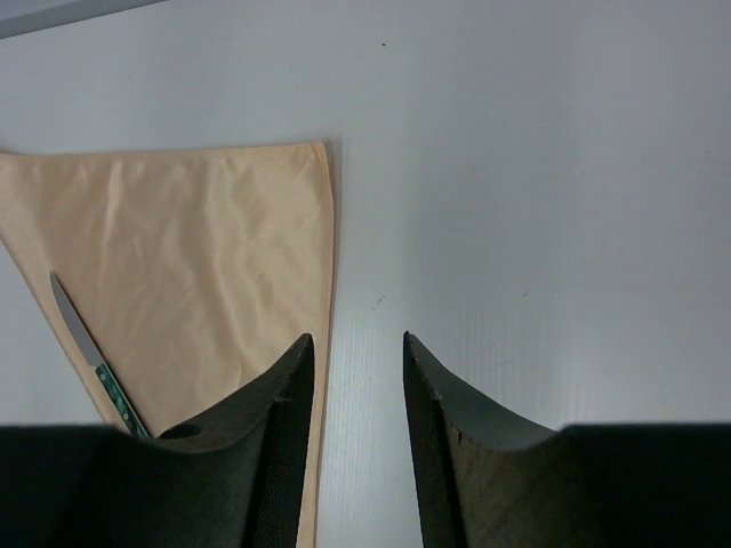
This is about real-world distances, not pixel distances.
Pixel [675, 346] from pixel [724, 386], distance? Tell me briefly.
The distance separating pixel [675, 346] and pixel [724, 386] is roughly 3.4 centimetres.
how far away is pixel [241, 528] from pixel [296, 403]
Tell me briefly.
The distance separating pixel [296, 403] and pixel [241, 528] is roughly 3.7 centimetres.
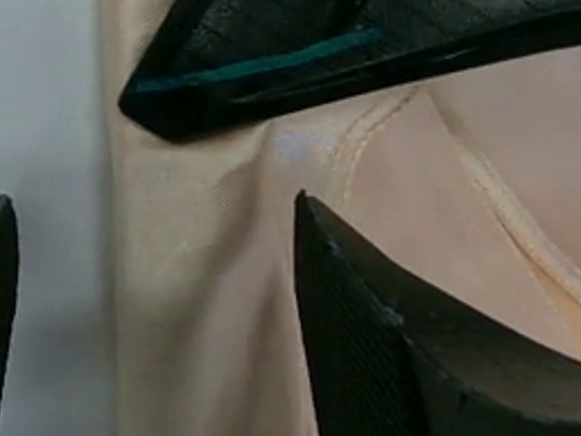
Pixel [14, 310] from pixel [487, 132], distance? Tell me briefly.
The distance separating pixel [14, 310] and pixel [487, 132] is roughly 12.3 centimetres.
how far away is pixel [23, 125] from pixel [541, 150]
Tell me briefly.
The distance separating pixel [541, 150] and pixel [23, 125] is roughly 13.6 centimetres.
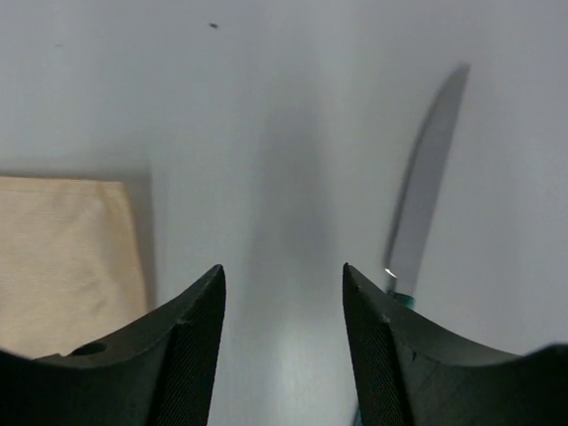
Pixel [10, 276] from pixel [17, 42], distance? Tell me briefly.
The distance separating pixel [10, 276] and pixel [17, 42] is roughly 10.3 centimetres.
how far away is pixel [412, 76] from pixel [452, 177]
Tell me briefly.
The distance separating pixel [452, 177] and pixel [412, 76] is roughly 5.5 centimetres.
